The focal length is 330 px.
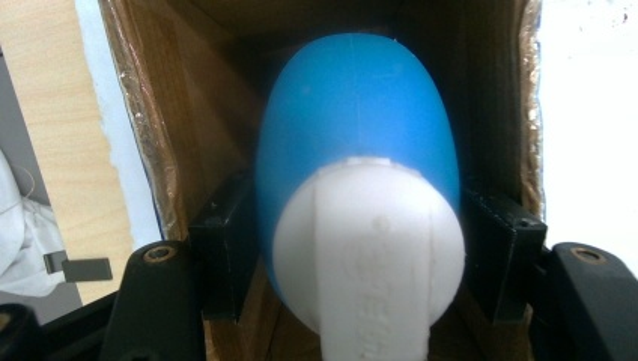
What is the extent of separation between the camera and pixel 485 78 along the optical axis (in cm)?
9.5

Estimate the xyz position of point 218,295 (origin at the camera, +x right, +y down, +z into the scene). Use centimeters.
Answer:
(-2.3, 2.7, 7.6)

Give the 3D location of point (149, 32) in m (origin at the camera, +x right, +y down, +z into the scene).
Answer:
(-0.047, -0.042, 0.091)

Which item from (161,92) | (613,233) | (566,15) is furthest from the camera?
(613,233)

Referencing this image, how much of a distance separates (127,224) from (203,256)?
254 mm

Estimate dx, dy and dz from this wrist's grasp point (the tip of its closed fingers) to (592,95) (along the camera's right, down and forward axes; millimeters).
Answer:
(181, -67, 113)

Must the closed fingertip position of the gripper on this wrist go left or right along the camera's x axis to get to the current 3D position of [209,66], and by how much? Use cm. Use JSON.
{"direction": "left", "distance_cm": 5.3}

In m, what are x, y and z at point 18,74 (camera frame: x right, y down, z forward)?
(-0.252, -0.089, 0.272)

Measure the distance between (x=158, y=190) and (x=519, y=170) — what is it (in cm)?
8.6

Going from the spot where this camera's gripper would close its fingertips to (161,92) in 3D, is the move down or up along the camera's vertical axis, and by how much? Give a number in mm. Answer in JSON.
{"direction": "up", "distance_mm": 32}

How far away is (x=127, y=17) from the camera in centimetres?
8.2

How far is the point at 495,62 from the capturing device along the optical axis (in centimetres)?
8.7

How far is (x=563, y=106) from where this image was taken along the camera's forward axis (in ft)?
0.751

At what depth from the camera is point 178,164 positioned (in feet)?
0.303

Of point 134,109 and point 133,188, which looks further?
point 133,188

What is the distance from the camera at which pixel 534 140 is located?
70 millimetres

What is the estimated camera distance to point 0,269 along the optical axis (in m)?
1.006

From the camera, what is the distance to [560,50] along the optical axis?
0.732 feet

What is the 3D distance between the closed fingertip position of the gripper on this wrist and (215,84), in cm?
7.2

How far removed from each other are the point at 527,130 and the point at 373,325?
0.055 m

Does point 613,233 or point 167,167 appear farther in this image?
point 613,233

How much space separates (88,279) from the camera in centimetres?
29.7

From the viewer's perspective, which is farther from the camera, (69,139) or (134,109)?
(69,139)

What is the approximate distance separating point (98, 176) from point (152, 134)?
0.793ft

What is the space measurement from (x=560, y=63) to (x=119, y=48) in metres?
0.265

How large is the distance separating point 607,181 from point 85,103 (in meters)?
0.409

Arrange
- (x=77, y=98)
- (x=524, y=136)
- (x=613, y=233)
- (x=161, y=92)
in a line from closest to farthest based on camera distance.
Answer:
(x=524, y=136), (x=161, y=92), (x=613, y=233), (x=77, y=98)
